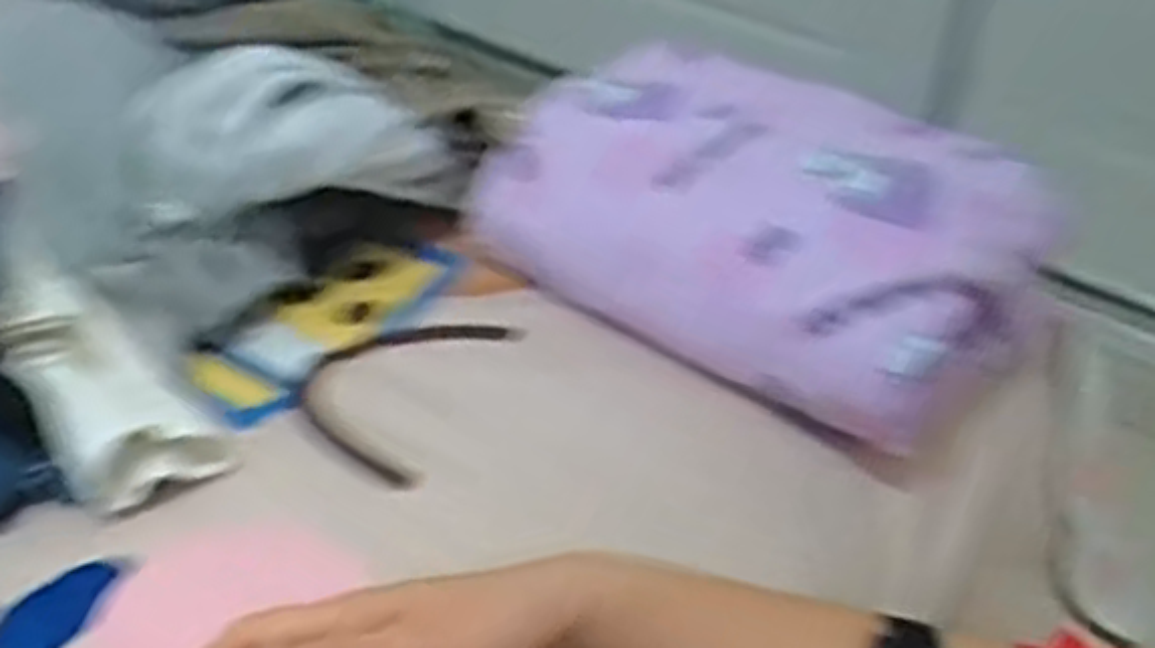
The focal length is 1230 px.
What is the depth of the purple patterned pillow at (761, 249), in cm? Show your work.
Edges: (527, 113), (1025, 338)
True size ≈ 32.9 cm
Size in pixels = √((1025 − 527)² + (338 − 113)²) = 546 px
Distance = focal length × true size ÷ size in pixels = 1230 × 32.9 ÷ 546 = 74.1 cm
